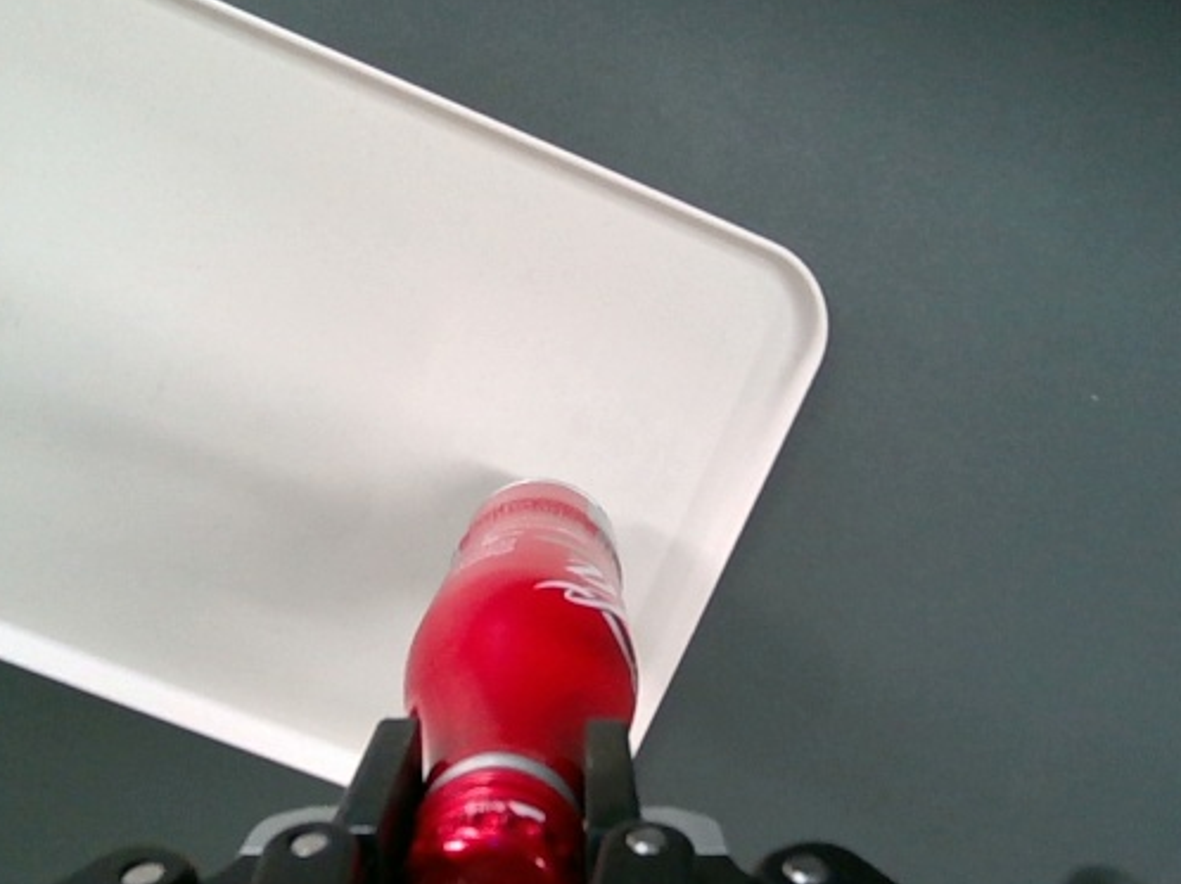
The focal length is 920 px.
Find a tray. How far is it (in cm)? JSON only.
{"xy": [181, 318], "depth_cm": 34.0}
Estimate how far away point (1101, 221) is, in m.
0.34
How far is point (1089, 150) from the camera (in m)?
0.34
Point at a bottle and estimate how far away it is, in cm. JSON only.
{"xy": [522, 657], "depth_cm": 16.3}
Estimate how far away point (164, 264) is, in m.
0.34
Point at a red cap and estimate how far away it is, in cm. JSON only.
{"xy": [496, 856], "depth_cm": 12.2}
